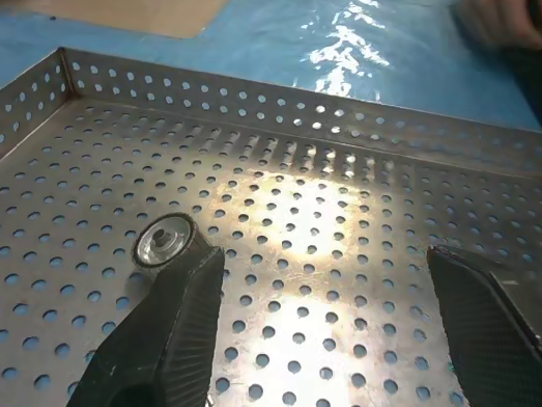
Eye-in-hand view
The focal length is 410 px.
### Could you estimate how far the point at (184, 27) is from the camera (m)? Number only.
0.453

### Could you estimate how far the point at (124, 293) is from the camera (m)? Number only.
0.203

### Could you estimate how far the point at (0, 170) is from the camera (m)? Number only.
0.265

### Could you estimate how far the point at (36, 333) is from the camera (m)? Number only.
0.184

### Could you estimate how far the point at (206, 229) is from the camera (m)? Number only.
0.239

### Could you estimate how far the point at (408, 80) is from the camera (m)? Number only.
0.403

